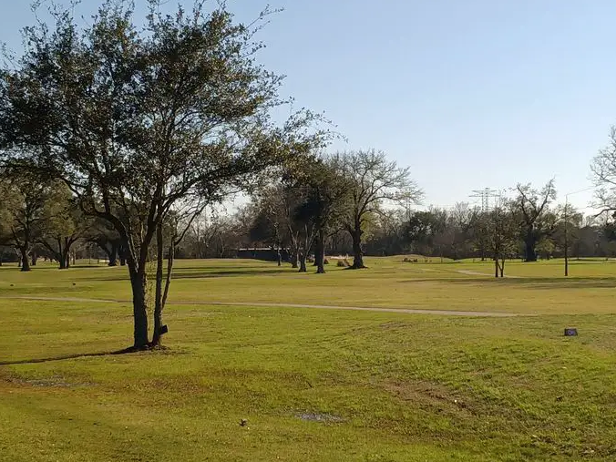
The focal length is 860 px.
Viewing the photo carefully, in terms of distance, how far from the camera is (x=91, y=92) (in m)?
22.8

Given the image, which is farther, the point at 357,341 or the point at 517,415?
the point at 357,341

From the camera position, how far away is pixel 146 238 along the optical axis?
24.9 m

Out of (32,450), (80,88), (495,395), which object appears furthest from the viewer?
(80,88)

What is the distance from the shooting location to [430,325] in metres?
25.2

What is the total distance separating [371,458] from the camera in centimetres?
1315

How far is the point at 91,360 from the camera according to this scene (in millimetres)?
23036

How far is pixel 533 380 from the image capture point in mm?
16633

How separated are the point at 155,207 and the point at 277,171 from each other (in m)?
3.60

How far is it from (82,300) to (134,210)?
66.7 ft

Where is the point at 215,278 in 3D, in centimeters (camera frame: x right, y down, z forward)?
(-786, 402, 7360)

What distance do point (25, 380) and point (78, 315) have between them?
15954 millimetres

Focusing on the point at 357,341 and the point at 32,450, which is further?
the point at 357,341

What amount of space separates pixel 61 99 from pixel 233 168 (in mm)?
4862

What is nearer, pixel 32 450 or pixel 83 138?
pixel 32 450

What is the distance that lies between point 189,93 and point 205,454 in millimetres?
12331

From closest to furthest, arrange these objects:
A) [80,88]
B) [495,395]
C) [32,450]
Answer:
[32,450] < [495,395] < [80,88]

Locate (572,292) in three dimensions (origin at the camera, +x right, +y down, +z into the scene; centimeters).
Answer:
(1454, 335, 4723)

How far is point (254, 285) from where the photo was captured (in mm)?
59417

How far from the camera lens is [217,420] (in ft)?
51.6

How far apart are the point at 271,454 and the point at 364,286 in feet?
142

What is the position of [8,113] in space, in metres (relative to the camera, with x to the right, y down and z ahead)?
(-7.83, -3.08, 22.62)

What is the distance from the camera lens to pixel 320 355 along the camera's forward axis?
2165 cm
